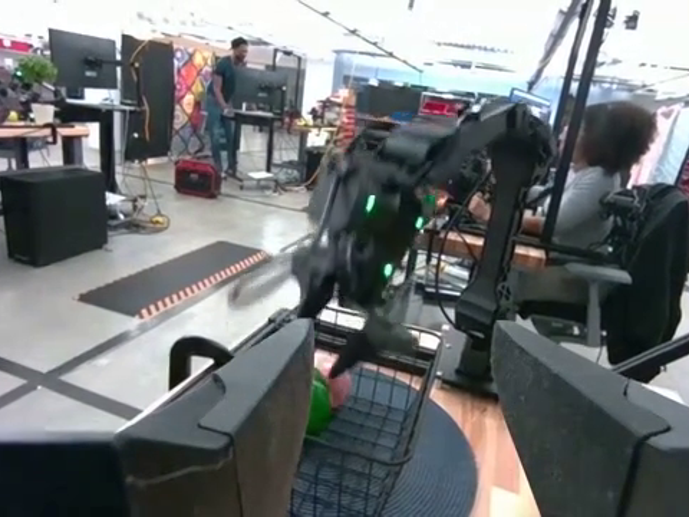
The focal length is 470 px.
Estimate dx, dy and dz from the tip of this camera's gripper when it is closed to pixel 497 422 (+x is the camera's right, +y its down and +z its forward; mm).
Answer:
(214, 226, 572)

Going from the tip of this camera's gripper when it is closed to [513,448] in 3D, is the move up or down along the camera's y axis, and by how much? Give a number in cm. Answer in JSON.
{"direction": "down", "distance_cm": 24.4}

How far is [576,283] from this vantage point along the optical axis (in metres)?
1.687

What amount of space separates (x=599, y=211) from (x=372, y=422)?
137.7 cm

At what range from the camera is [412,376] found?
77.1cm

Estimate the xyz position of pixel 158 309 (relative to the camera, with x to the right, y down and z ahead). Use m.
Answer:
(-1.097, 0.302, 2.805)

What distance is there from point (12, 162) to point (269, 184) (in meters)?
2.943

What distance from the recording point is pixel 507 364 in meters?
0.093

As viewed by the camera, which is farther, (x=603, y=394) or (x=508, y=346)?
(x=508, y=346)

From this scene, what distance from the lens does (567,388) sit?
0.235 ft

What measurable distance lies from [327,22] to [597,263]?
15.708 ft

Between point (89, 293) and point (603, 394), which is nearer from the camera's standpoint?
point (603, 394)

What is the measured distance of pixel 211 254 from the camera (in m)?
3.795

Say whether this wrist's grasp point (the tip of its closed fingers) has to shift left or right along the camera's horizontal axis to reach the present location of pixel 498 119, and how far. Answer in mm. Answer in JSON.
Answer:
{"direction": "right", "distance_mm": 151}

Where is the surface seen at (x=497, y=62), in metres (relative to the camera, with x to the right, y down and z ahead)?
(1.699, -2.174, 5.060)

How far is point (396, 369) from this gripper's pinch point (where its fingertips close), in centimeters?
70.1

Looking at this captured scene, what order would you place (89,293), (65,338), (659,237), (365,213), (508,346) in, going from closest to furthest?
1. (508,346)
2. (365,213)
3. (659,237)
4. (65,338)
5. (89,293)

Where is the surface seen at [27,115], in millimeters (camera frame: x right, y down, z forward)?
(-2207, -999, 3343)

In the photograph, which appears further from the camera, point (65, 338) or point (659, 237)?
point (65, 338)

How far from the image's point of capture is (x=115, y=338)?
2.453m

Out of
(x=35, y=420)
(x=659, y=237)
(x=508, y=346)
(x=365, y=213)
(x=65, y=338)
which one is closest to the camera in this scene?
(x=508, y=346)

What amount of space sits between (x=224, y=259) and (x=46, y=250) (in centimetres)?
117.7

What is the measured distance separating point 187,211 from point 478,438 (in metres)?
4.661

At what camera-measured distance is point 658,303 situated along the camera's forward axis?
170.1cm

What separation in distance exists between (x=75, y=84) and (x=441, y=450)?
4154mm

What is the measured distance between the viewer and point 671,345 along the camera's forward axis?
0.644 metres

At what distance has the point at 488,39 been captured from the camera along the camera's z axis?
5002mm
